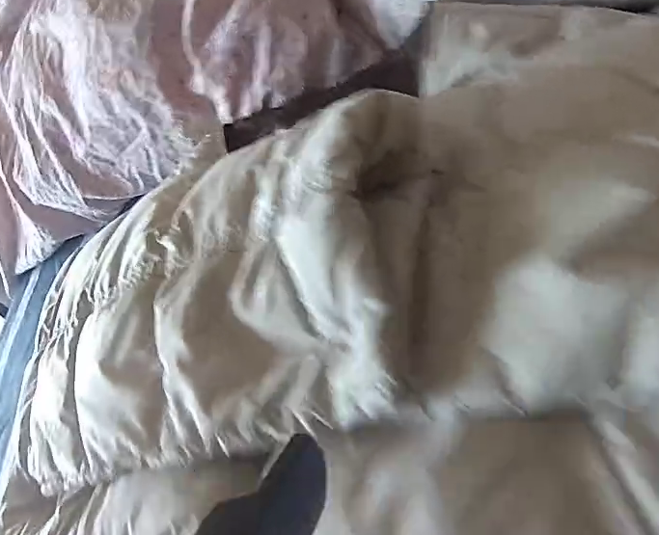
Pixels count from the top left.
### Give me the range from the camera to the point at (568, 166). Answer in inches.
That's 7.8 in.

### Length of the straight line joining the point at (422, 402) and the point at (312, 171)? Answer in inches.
Roughly 3.9 in in a straight line.

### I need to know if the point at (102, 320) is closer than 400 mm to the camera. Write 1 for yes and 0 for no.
1

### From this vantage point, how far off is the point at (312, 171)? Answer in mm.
It's about 232 mm away.

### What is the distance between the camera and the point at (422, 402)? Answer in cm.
It's roughly 20.6 cm from the lens.

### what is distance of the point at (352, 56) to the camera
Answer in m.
I'd say 0.424 m.

